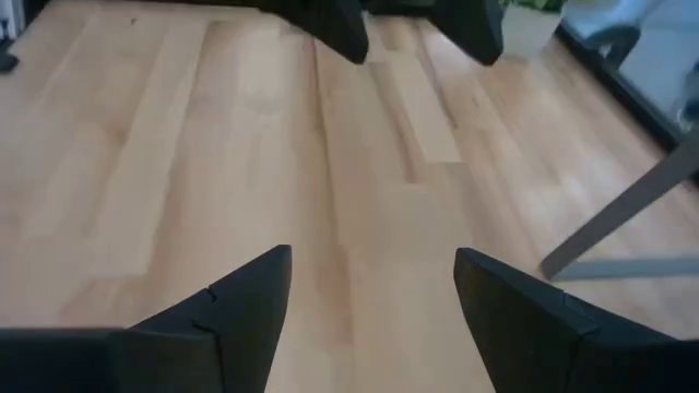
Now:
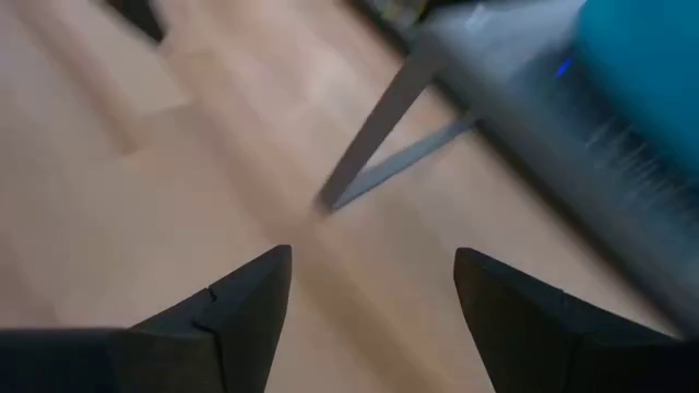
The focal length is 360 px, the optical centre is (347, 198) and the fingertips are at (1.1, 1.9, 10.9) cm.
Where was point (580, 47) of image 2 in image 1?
out of view
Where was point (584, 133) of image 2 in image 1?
out of view
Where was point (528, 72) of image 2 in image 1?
out of view
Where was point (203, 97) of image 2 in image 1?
[473, 162]
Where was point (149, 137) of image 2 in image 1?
[428, 176]
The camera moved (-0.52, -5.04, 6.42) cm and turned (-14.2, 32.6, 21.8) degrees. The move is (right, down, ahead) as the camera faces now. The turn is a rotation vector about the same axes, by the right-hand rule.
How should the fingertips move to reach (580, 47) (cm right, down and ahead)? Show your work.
In image 1: out of view, so can't triangulate
Estimated depth ≈ 16.2 cm
Right of the camera ≈ 10.6 cm
Down from the camera ≈ -6.9 cm
From the fingertips = (right, down, depth) − fingertips = (10.6, -6.9, 16.2) − (1.1, 1.9, 10.9) = (9.5, -8.8, 5.3) cm
Between the fingers? no
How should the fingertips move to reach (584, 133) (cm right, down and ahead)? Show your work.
In image 1: out of view, so can't triangulate
Estimated depth ≈ 12.8 cm
Right of the camera = (x − centre x) × depth / focal length = (584 − 347) × 12.8 / 360 = 8.4 cm
Down from the camera = (y − centre y) × depth / focal length = (133 − 198) × 12.8 / 360 = -2.3 cm
From the fingertips = (right, down, depth) − fingertips = (8.4, -2.3, 12.8) − (1.1, 1.9, 10.9) = (7.3, -4.2, 1.9) cm
Between the fingers? no
